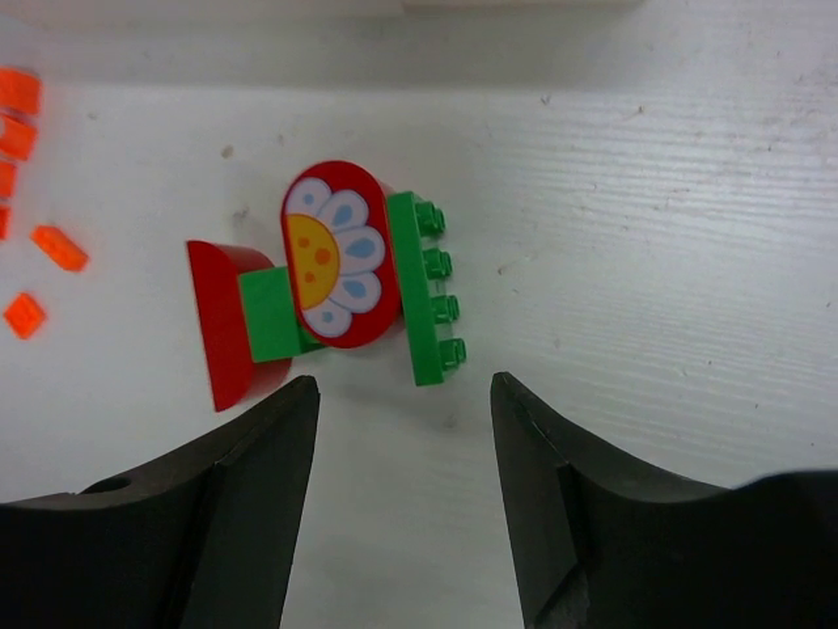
Operator: How far to the left or right of where the gripper is pointing is the small orange lego at (24, 315)?
a) left by 17.9 centimeters
b) right by 17.9 centimeters
Robot: a
Operator: Tell me how far the end effector's fingertips are from the green brick at (417, 222).
a) 1.7 centimeters
b) 5.4 centimeters
c) 3.1 centimeters
d) 1.0 centimeters
Robot: b
